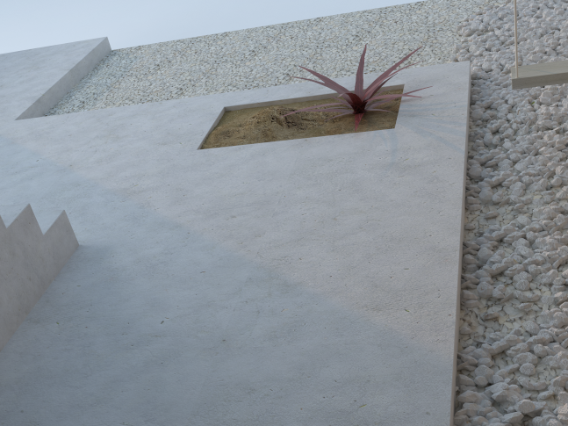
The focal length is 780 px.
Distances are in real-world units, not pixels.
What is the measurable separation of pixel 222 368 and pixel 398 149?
1.54 meters

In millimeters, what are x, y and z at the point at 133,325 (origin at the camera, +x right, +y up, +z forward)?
(-546, -406, 2779)

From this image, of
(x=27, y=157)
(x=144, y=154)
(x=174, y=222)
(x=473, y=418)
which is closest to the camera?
(x=473, y=418)

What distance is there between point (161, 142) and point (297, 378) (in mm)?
2221

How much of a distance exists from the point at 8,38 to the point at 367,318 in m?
9.52

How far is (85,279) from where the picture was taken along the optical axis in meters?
3.14

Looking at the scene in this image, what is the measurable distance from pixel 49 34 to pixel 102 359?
8612mm

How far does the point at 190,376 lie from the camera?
8.06ft

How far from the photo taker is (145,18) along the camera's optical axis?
10012mm

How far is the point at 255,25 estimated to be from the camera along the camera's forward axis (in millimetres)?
8668

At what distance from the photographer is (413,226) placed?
118 inches

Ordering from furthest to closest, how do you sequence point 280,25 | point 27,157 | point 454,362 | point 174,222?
point 280,25 > point 27,157 > point 174,222 > point 454,362

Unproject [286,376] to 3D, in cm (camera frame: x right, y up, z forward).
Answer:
(1, -50, 236)

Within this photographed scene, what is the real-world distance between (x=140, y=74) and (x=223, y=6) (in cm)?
416

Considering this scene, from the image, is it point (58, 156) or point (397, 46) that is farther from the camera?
point (397, 46)

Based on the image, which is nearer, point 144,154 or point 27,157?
point 144,154

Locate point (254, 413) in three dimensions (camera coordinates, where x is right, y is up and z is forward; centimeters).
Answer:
(-9, -59, 225)

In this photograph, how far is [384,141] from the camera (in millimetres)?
3689

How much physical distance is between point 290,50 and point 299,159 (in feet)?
6.62

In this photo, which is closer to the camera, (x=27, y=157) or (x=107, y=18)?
(x=27, y=157)

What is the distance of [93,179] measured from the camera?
4.02 m

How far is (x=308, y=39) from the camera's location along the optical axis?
5.65 metres

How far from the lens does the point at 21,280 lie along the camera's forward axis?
9.77 feet
